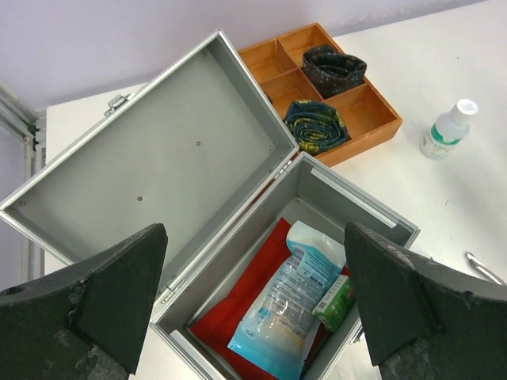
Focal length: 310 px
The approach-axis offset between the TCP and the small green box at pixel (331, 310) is 0.037 metres.
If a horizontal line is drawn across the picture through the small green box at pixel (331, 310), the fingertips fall above it.
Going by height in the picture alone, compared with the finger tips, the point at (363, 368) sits lower.
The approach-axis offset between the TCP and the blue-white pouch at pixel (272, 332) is 0.015 metres.
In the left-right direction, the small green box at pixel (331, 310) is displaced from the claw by 0.086 metres right.
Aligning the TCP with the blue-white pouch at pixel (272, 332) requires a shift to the right.
